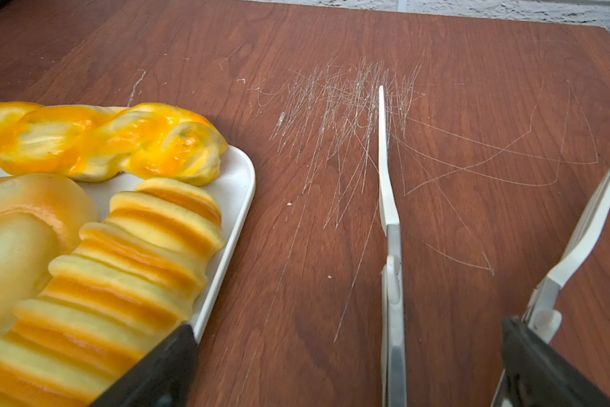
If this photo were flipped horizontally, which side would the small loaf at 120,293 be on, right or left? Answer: right
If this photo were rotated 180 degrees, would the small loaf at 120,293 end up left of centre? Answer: no
